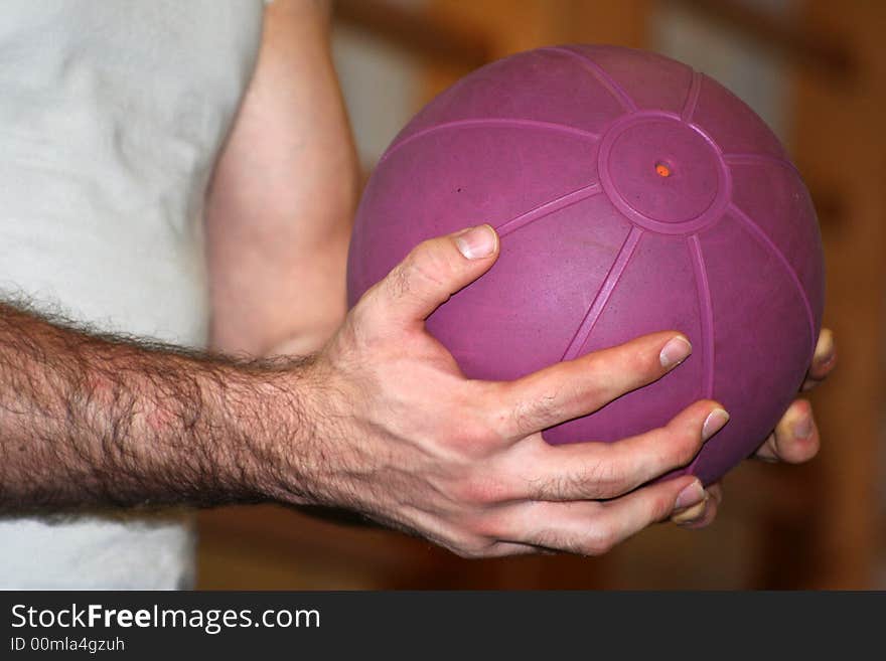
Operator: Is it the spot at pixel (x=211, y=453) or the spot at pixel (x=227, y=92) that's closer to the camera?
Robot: spot at pixel (x=211, y=453)
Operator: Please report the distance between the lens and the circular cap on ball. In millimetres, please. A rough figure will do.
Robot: 744
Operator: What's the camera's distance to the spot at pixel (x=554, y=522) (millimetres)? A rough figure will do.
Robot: 765
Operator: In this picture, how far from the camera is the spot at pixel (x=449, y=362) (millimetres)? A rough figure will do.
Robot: 734
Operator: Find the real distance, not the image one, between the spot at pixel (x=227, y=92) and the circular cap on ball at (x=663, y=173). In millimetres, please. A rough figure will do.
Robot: 285
